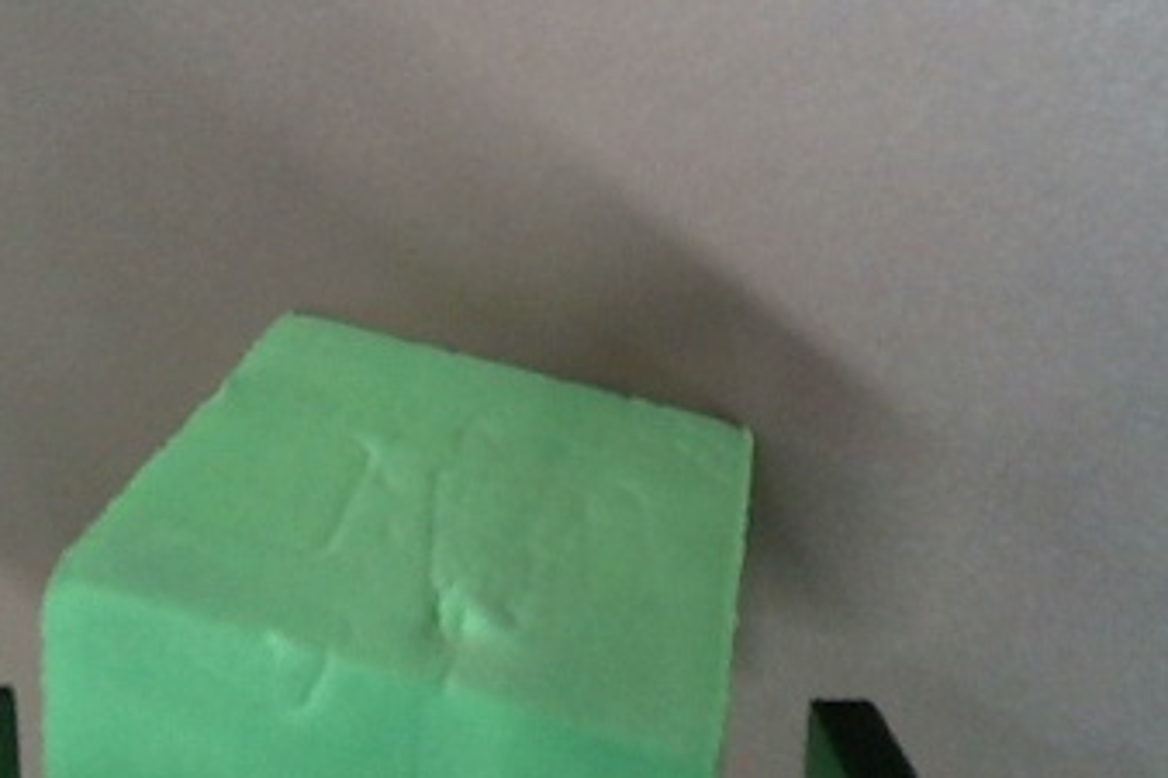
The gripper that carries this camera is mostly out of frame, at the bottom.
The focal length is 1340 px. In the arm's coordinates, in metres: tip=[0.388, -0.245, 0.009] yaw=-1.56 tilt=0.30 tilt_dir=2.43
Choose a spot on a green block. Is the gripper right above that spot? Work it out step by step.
Green block: at (406, 752)
Where the gripper would land: (414, 766)
Error right in the image ≈ 0.012 m
Error up in the image ≈ 0.037 m
Image right, in the arm's axes = (cos(yaw), sin(yaw)) = (cos(-1.56), sin(-1.56)) = (0.011, -1.000)
Image up, in the arm's axes = (-sin(yaw), cos(yaw)) = (1.000, 0.011)
Move = error right × image right + error up × image up = 0.012 × (0.011, -1.000) + 0.037 × (1.000, 0.011) = (0.037, -0.012) m
Goal = tip + move = (0.388, -0.245) + (0.037, -0.012) = (0.425, -0.257) m
Length of the move = √(0.037² + (-0.012)²) = 0.039 m
Lined up (within 0.02 m)? 0.039 ≥ 0.02, so no
